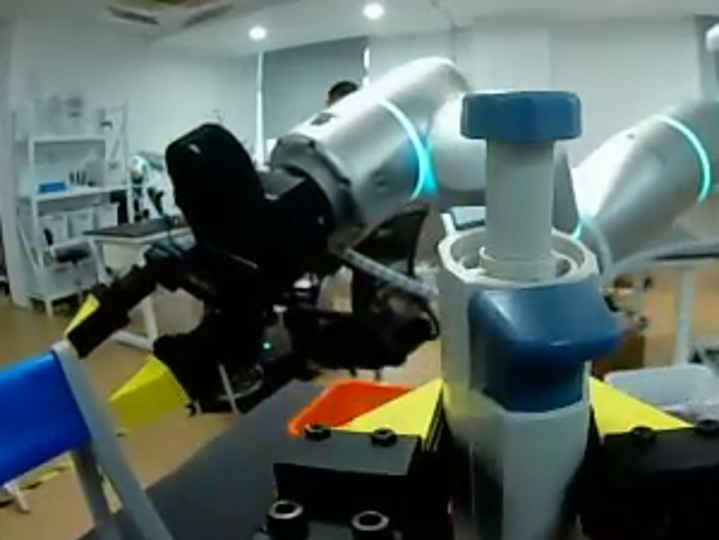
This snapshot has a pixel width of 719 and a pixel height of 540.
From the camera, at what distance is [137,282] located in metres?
0.330

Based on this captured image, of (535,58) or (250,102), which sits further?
(250,102)

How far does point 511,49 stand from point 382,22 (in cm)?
142.3

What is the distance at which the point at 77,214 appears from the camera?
13.979ft

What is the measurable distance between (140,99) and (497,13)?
387.8 cm

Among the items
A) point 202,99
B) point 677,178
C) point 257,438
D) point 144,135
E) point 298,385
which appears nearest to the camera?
point 677,178

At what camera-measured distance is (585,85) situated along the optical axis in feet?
14.962

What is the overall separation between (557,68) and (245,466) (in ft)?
16.763

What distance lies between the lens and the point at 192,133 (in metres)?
0.290

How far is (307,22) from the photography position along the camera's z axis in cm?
488.3

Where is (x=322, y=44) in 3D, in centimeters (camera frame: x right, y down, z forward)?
(-56.6, -269.2, 582.1)

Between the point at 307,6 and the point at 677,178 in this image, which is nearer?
the point at 677,178

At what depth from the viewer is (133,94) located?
480.5 cm

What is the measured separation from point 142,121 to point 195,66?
1086 mm

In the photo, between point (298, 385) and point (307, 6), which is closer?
point (298, 385)

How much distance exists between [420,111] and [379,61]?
18.427ft

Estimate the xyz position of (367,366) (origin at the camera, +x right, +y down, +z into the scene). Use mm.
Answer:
(20, 339, 1796)

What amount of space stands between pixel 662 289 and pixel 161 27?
5.322 m

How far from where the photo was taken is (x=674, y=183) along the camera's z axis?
1.292 feet

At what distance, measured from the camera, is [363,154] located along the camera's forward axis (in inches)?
13.80

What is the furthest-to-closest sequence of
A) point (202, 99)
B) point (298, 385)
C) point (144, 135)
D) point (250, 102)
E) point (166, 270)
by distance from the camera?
1. point (250, 102)
2. point (202, 99)
3. point (144, 135)
4. point (298, 385)
5. point (166, 270)

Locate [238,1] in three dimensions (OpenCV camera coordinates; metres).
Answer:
(-1.277, -2.387, 4.217)

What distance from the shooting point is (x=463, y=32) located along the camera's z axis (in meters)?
5.033
